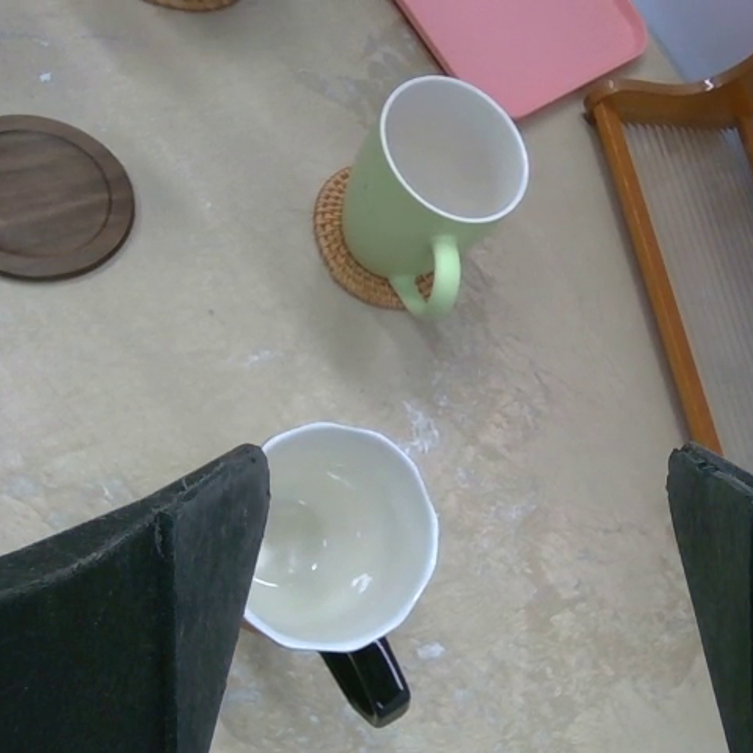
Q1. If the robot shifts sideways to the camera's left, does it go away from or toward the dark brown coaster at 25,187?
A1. Toward

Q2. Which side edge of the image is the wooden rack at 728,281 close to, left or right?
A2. Right

